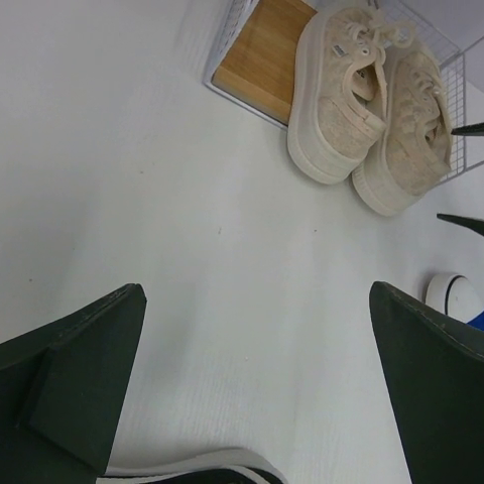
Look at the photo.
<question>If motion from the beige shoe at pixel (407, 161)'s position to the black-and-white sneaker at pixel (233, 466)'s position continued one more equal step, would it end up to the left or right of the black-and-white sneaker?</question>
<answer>left</answer>
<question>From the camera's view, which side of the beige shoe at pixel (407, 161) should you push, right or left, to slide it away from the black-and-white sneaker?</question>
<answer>left</answer>
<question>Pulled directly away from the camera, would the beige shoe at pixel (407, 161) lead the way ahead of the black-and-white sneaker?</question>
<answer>yes</answer>
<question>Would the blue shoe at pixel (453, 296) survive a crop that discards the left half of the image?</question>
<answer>yes</answer>
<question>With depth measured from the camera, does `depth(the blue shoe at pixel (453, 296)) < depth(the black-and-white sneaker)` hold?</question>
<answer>no</answer>
